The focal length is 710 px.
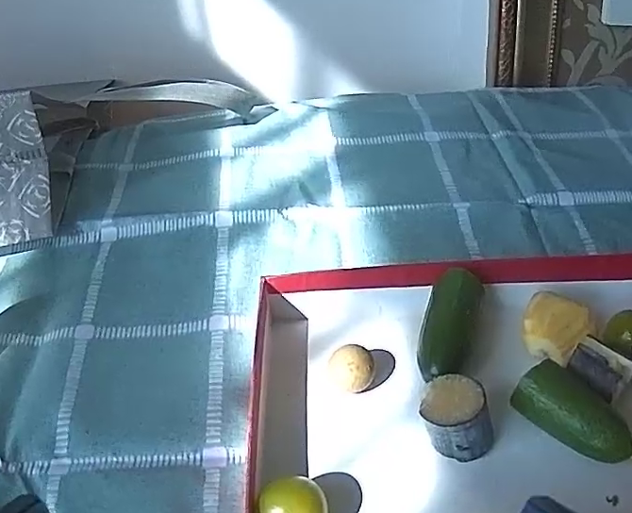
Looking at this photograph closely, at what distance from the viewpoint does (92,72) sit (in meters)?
0.780

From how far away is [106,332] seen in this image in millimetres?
448

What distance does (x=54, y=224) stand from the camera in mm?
528

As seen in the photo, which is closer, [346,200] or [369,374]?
[369,374]

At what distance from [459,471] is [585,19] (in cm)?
55.7

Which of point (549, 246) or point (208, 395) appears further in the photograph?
point (549, 246)

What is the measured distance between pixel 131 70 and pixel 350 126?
0.303 meters

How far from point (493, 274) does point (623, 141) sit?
272 mm

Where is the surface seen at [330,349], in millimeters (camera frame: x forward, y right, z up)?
(425, 9, -56)

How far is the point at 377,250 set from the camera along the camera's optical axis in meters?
0.500

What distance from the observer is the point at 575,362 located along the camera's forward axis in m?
0.370

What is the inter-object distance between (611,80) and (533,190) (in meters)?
0.306

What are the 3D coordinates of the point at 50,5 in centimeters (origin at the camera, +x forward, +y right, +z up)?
(72.1, -29.4, 29.0)

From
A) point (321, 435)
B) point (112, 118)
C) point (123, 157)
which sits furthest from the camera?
point (112, 118)

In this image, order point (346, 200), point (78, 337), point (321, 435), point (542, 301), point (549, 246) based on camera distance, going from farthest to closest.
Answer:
point (346, 200)
point (549, 246)
point (78, 337)
point (542, 301)
point (321, 435)

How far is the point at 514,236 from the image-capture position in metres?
0.503

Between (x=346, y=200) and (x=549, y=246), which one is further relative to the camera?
(x=346, y=200)

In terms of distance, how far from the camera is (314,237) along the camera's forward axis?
20.19 inches

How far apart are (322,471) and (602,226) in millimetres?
298

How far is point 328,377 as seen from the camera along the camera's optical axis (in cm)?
40.6

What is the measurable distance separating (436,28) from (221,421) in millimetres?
556

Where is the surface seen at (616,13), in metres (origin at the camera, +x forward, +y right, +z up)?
(0.695, 0.330, 0.273)

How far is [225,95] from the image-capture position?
61.8 cm
